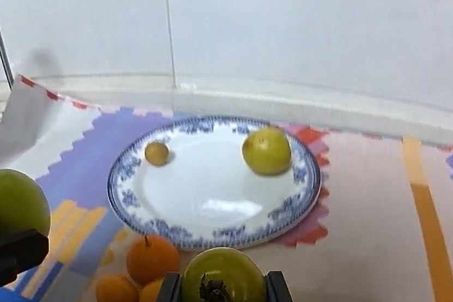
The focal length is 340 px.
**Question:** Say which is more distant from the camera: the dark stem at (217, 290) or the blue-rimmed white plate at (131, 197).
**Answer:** blue-rimmed white plate

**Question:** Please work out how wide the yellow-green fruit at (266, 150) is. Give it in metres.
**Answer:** 0.05

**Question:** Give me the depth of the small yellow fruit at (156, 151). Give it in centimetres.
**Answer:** 36

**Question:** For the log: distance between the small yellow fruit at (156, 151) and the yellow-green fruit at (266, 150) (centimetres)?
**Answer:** 12

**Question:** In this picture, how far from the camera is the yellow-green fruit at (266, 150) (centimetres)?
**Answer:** 32

